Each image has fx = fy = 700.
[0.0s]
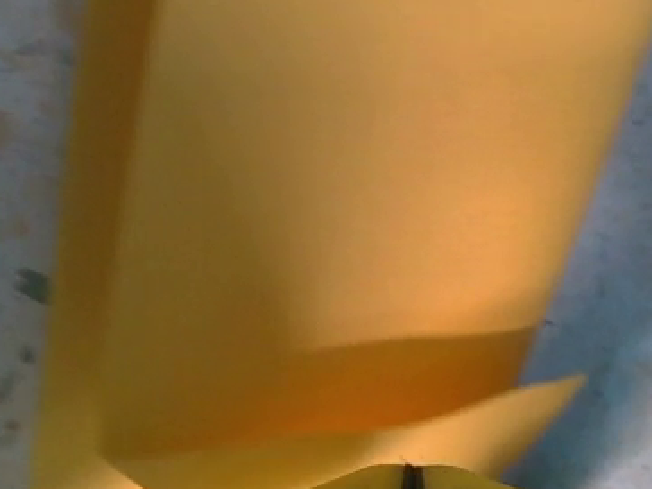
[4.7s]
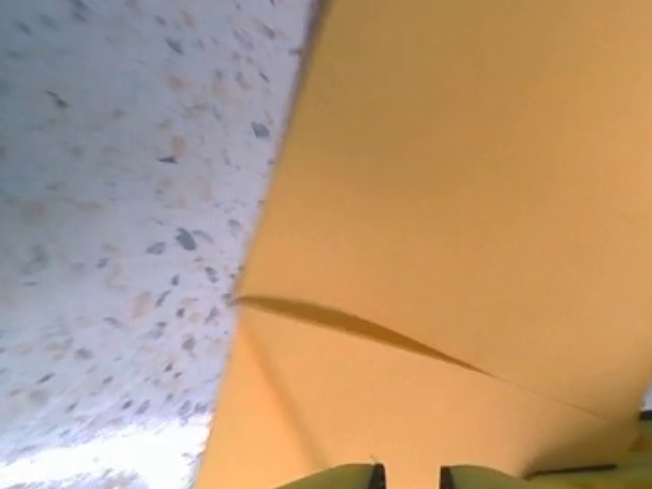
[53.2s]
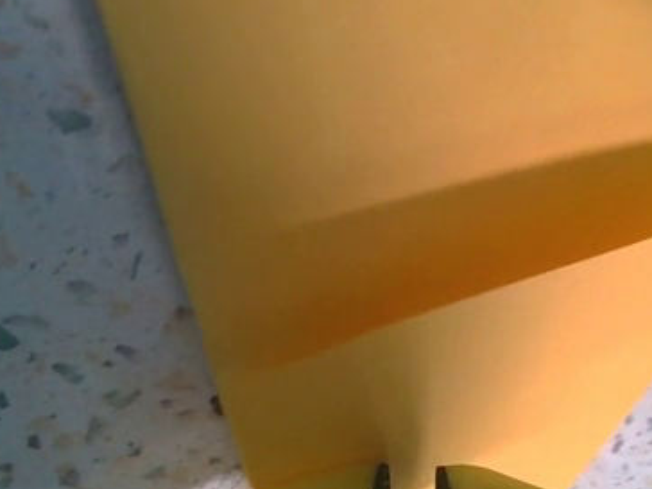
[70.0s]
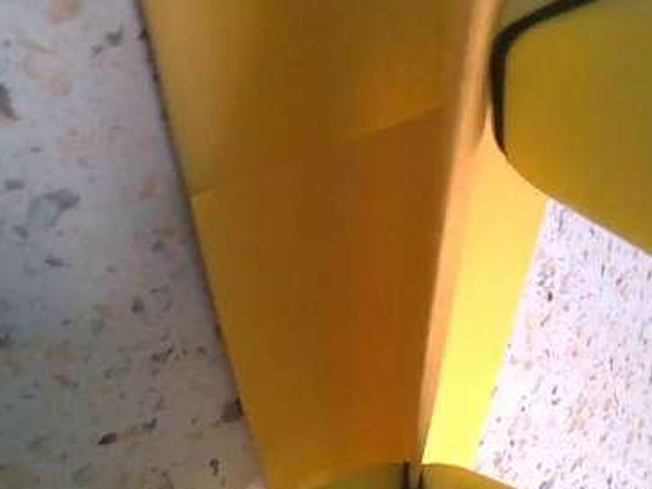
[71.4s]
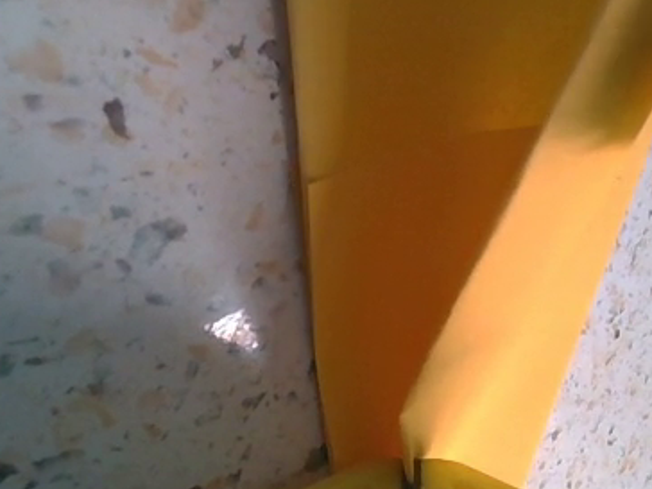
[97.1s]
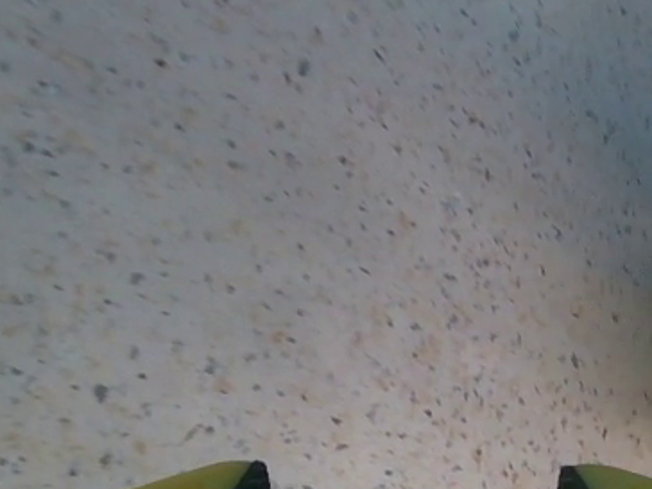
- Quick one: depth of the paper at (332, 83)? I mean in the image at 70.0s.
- Approx. 88 mm
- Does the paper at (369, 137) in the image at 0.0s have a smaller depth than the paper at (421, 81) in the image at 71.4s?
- No
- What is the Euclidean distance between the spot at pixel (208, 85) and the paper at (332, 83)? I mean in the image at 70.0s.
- Approx. 15 mm
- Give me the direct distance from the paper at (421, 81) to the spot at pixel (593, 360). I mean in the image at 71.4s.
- Approx. 78 mm
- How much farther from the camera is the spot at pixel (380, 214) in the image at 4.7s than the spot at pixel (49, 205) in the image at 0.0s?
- 73 mm
